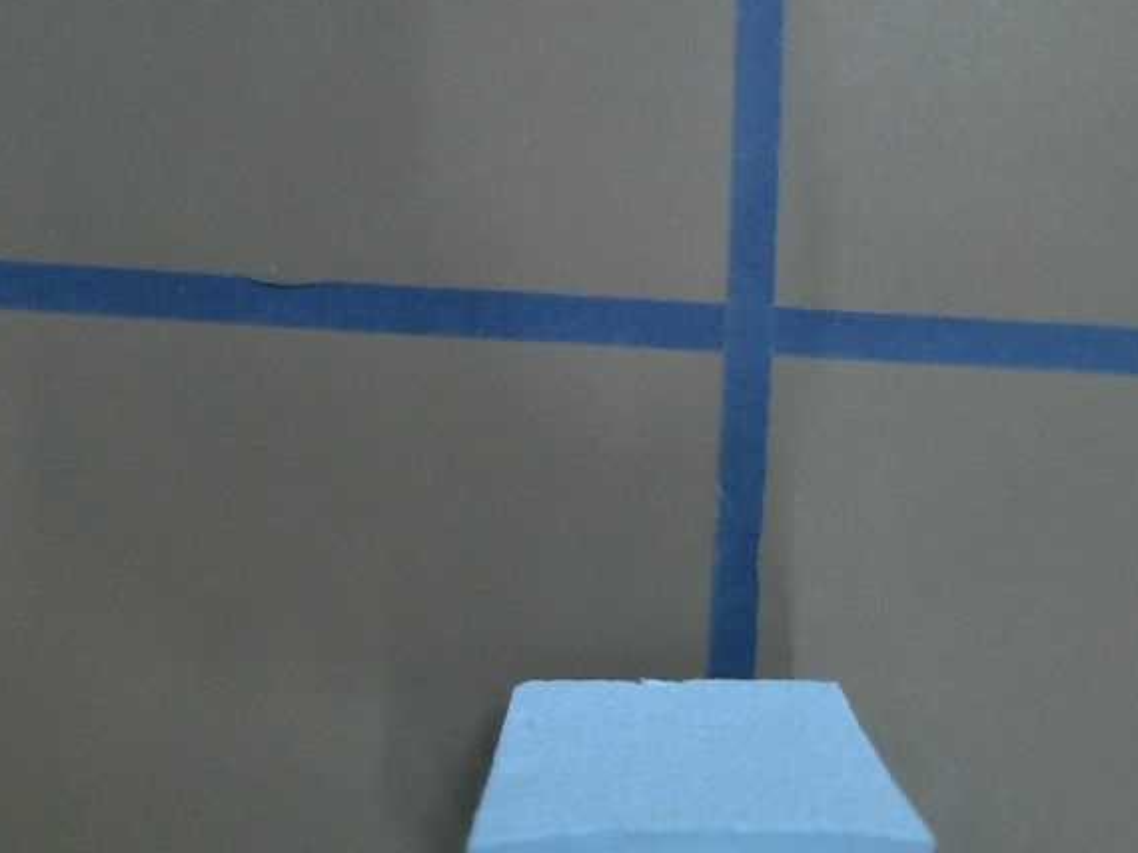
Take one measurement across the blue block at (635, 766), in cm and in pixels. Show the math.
Real size ≈ 5.5 cm
Edges: (494, 766), (881, 766)
Apparent size = 881 − 494 = 387 px
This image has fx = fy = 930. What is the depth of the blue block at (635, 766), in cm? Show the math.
Depth = focal length × real size ÷ apparent size = 930 × 5.5 ÷ 387 = 13.2 cm
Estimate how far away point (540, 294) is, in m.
0.191
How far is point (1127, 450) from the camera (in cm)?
19.2
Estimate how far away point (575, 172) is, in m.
0.193
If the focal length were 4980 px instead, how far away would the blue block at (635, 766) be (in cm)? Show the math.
Depth = focal length × real size ÷ apparent size = 4980 × 5.5 ÷ 387 = 70.8 cm
